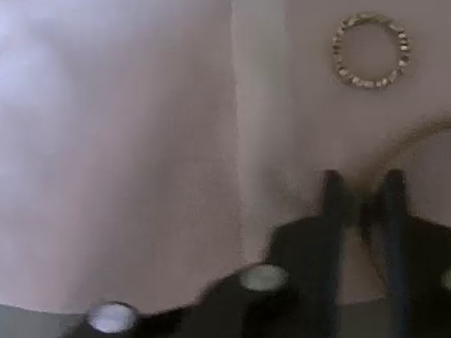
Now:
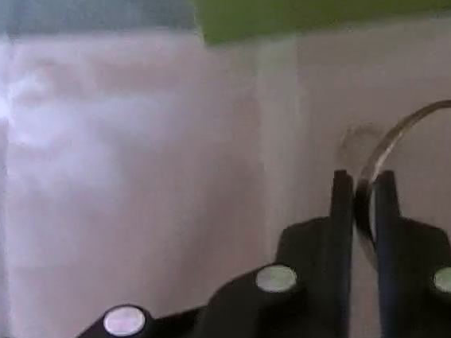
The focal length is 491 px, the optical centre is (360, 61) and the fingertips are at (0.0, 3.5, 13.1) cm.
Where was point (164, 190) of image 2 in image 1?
[112, 103]
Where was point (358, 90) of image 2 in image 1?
out of view
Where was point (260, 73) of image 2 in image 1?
out of view
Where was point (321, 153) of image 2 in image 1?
[308, 55]
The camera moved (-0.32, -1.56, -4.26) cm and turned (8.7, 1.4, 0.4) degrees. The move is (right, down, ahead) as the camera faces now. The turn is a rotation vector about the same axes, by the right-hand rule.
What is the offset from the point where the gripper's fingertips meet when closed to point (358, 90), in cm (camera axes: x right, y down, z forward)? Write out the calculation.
Match in image 1: out of view, so can't triangulate
Estimated depth ≈ 19.2 cm
Right of the camera = (x - centre x) × depth / focal length = (358 - 360) × 19.2 / 491 = -0.1 cm
Down from the camera = (y - centre y) × depth / focal length = (90 - 61) × 19.2 / 491 = 1.1 cm
Offset = (right, down, depth) - fingertips = (-0.1, 1.1, 19.2) - (0.0, 3.5, 13.1) = (-0.1, -2.4, 6.1) cm
Would the fingertips close on that exact spot? no
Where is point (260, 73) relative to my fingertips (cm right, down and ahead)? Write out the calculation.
Match in image 1: out of view, so can't triangulate
Estimated depth ≈ 19.0 cm
Right of the camera = (x - centre x) × depth / focal length = (260 - 360) × 19.0 / 491 = -3.9 cm
Down from the camera = (y - centre y) × depth / focal length = (73 - 61) × 19.0 / 491 = 0.5 cm
Offset = (right, down, depth) - fingertips = (-3.9, 0.5, 19.0) - (0.0, 3.5, 13.1) = (-3.9, -3.0, 5.9) cm
Would the fingertips close on that exact spot? no
